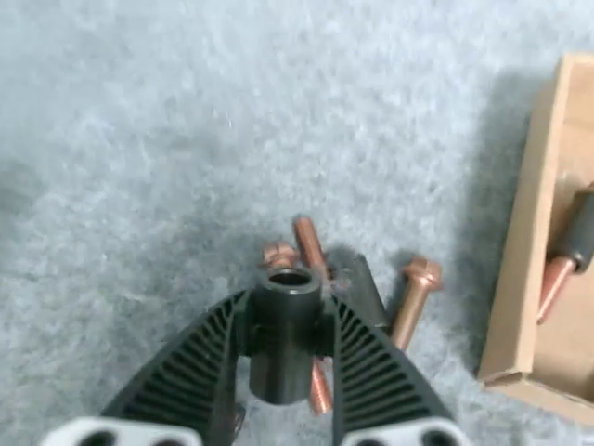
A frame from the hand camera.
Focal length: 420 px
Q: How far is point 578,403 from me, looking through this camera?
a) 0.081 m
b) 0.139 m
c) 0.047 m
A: b
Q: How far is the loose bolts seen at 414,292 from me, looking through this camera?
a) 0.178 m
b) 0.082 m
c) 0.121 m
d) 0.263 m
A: a
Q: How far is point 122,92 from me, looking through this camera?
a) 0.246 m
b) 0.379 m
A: a
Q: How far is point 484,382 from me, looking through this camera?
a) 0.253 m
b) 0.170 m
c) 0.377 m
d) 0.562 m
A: b
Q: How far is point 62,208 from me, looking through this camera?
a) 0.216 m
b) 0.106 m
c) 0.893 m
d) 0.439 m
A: a
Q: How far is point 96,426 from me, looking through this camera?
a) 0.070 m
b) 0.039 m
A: a
